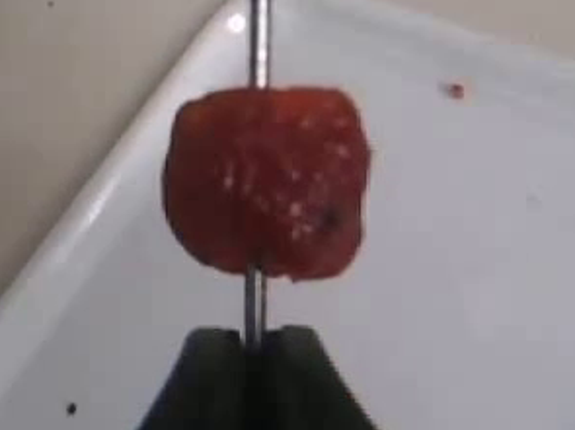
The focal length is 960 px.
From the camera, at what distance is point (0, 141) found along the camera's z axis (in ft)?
1.145

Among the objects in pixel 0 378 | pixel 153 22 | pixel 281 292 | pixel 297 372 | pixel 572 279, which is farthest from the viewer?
pixel 153 22

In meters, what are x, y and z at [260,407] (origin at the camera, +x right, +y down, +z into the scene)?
(-0.003, 0.021, 0.105)

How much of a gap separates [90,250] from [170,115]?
2.03 inches

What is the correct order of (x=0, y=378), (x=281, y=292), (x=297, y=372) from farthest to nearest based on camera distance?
(x=0, y=378)
(x=281, y=292)
(x=297, y=372)

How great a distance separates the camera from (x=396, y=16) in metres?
0.298

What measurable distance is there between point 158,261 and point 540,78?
12.5 centimetres

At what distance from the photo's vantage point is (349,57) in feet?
0.993

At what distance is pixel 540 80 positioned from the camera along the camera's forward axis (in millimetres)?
272

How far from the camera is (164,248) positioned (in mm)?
298

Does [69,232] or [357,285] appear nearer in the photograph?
[357,285]

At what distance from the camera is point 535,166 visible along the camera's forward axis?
0.264 m

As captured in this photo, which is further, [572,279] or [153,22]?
[153,22]

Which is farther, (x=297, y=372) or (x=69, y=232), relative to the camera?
(x=69, y=232)

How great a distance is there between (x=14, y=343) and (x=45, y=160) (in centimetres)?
6.8

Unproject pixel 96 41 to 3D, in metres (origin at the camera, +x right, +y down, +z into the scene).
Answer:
(-0.071, -0.065, 0.352)

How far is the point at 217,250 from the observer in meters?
0.106

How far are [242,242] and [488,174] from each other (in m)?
0.175

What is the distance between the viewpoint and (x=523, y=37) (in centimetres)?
28.4

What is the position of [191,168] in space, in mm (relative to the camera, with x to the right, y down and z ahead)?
(-11, -5, 107)

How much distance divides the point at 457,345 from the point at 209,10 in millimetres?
154

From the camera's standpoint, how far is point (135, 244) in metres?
0.303

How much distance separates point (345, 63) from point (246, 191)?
0.205 metres
